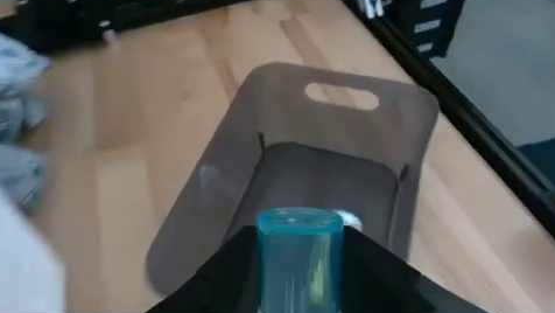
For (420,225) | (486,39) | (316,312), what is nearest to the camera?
(316,312)

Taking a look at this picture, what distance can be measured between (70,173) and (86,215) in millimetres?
55

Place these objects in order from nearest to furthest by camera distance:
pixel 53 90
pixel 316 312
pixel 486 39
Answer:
pixel 316 312
pixel 53 90
pixel 486 39

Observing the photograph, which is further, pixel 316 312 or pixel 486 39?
pixel 486 39

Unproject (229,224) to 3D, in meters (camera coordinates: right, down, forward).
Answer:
(-0.039, 0.055, 0.300)

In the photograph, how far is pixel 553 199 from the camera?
0.301 meters

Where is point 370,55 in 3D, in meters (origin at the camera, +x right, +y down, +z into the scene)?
(0.104, -0.114, 0.441)

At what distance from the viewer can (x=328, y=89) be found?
30.9 centimetres

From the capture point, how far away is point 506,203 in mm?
313

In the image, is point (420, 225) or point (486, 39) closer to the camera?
point (420, 225)

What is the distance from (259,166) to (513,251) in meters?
0.209

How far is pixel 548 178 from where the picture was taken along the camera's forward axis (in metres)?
0.319

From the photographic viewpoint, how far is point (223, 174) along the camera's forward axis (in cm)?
27.5

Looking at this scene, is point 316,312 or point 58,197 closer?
point 316,312

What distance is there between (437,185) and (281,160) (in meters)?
0.134

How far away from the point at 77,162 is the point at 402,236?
30.0 centimetres

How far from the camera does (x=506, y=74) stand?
1644 millimetres

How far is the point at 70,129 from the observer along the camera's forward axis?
38.1 centimetres

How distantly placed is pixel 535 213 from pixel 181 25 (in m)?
0.438

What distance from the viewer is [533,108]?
1508 mm

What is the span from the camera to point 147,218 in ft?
1.013

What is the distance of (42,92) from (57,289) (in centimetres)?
25.7

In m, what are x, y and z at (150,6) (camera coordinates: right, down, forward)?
(-0.166, -0.196, 0.494)
